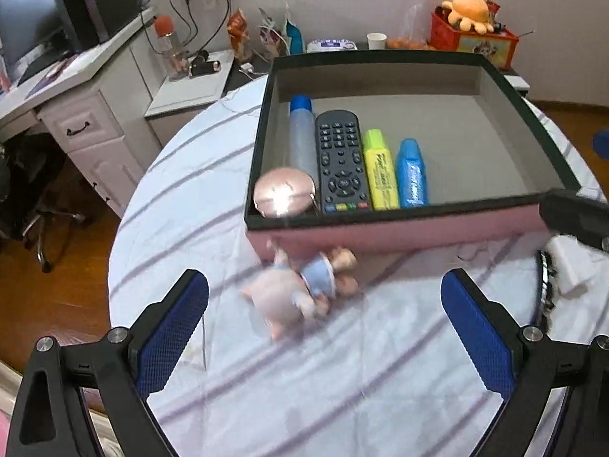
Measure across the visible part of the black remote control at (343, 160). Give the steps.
Real size ≈ 4.0 cm
Opposite edges: (319, 162), (362, 159)
Size in the image = √((362 - 319)² + (162 - 159)²) = 43 px
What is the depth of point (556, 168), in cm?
21.4
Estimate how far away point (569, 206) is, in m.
0.09
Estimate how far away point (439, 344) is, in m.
0.18
